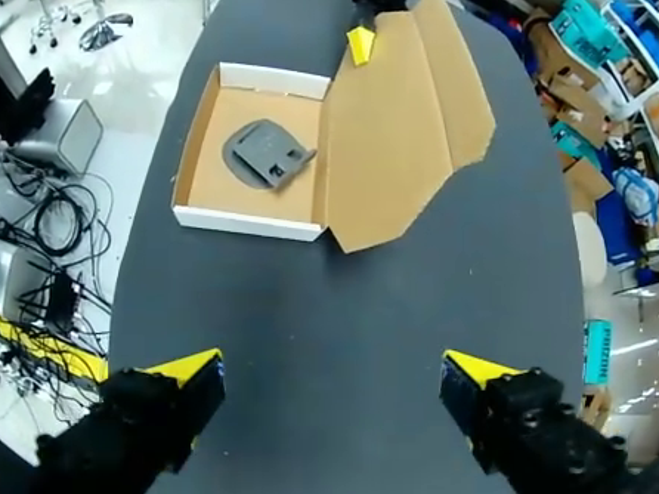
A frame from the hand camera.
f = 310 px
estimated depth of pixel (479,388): 75 millimeters
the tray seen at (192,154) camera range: 300 millimeters
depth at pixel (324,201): 306 millimeters
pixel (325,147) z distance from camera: 328 millimeters
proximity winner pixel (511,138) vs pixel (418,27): pixel (418,27)
